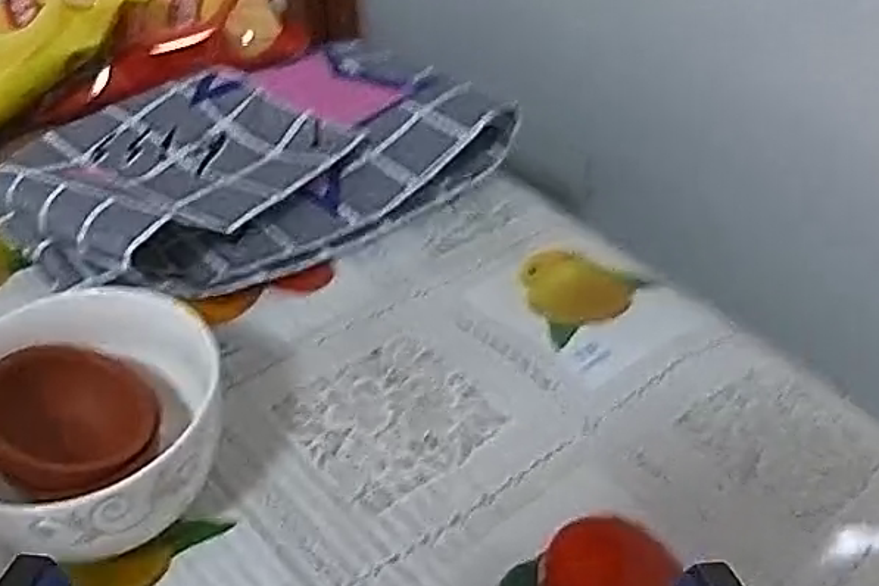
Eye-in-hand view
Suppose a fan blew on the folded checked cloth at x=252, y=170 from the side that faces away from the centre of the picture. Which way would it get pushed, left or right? right
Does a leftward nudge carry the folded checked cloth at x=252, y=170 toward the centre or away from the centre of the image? away from the centre
